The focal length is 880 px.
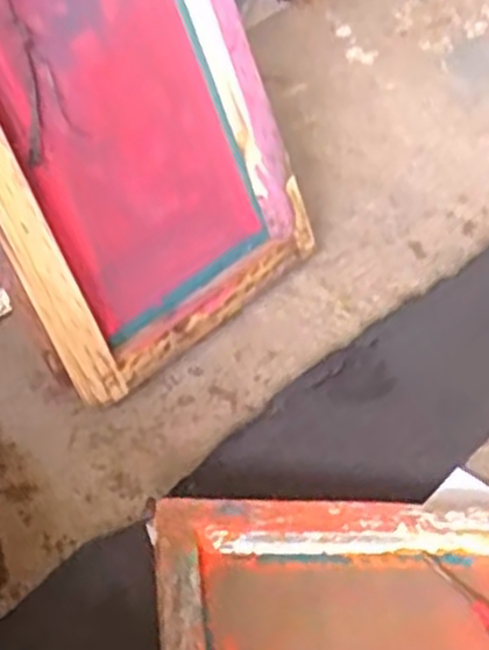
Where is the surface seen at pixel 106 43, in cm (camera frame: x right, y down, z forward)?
(-13.9, -27.6, 92.8)

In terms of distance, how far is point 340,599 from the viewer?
70.5 cm

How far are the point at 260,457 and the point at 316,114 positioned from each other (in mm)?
671

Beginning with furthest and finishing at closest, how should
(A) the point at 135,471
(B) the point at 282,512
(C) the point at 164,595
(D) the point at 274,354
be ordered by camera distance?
(D) the point at 274,354, (A) the point at 135,471, (B) the point at 282,512, (C) the point at 164,595

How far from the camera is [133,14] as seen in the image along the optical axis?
94.3 cm

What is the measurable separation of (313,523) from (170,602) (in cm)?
14.7

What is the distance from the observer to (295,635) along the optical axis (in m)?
0.674

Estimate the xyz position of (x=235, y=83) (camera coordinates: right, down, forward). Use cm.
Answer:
(-1.1, -26.3, 102.8)

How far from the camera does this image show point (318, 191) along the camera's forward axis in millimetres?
1212

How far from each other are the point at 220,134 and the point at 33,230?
0.281m

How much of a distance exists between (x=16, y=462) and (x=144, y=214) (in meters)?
0.310

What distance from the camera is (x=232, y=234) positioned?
1.046m

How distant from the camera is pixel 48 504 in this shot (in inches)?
32.32

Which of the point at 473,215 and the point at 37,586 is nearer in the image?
the point at 37,586

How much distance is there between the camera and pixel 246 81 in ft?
3.415

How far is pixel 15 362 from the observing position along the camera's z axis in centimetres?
95.3

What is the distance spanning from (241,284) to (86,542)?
37.3 centimetres

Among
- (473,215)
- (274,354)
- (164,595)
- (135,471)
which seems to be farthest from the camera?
(473,215)

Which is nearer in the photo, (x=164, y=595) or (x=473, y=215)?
(x=164, y=595)

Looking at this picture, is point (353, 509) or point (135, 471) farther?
point (135, 471)

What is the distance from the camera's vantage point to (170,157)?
996mm

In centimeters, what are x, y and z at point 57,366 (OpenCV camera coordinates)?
(-19.8, 4.5, 92.3)

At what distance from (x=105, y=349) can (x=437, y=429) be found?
34.4 cm
